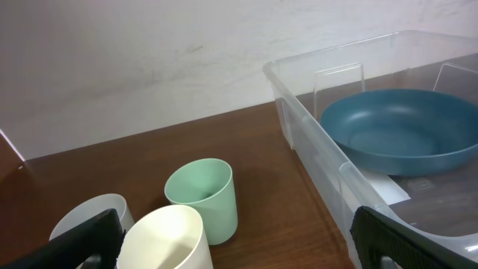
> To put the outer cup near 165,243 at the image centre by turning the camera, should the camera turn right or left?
left
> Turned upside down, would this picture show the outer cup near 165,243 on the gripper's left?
no
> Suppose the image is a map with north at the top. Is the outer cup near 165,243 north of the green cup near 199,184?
no
